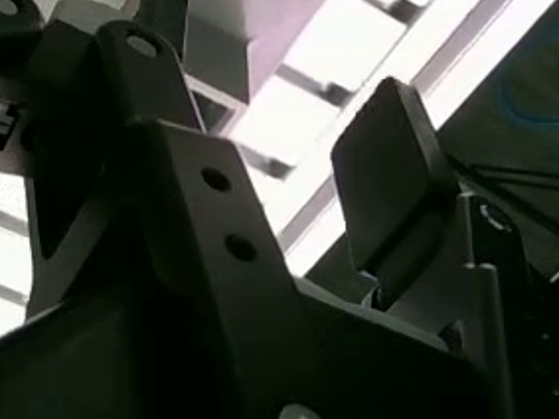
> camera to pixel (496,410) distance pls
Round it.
~0.09 m
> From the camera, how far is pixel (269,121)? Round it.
~0.29 m
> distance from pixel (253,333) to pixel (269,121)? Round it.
~0.22 m
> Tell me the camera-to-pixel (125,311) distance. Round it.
~0.08 m
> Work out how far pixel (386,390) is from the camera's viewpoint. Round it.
~0.09 m
